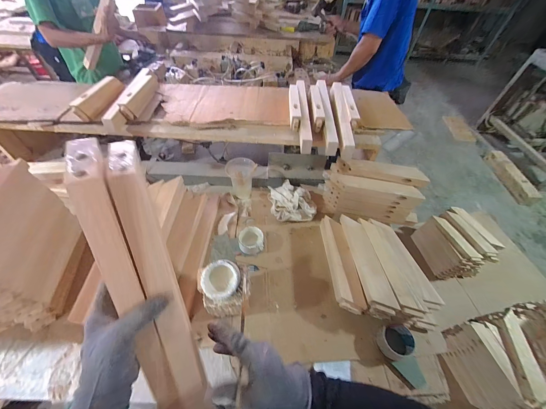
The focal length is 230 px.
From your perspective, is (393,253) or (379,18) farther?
(379,18)

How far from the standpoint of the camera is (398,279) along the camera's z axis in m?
0.626

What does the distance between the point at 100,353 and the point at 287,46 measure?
1.896 m

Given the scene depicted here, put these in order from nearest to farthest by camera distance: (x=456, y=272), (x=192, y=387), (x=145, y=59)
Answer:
(x=192, y=387) → (x=456, y=272) → (x=145, y=59)

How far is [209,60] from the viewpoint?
1470mm

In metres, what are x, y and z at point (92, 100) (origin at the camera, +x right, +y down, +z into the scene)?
(-0.614, -0.353, 0.782)

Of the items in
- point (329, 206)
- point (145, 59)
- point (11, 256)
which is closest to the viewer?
point (11, 256)

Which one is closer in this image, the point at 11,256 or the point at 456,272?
the point at 11,256

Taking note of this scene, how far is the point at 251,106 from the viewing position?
0.891 meters

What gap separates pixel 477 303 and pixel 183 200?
1.632m

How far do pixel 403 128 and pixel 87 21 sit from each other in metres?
1.507

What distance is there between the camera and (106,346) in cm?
24.3

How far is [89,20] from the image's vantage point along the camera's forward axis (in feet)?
3.652

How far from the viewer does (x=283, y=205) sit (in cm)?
78.0

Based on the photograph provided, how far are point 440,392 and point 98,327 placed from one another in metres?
0.748

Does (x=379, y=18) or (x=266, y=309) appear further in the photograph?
(x=379, y=18)

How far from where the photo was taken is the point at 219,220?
0.856 meters

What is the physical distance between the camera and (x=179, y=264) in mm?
684

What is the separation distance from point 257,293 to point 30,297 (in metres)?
0.557

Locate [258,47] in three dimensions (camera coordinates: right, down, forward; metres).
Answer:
(-0.102, -1.119, 1.636)

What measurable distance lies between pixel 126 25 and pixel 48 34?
110.3cm

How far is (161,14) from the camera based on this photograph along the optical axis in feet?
5.900

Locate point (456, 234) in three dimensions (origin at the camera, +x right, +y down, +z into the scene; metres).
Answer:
(0.999, 0.163, 1.250)
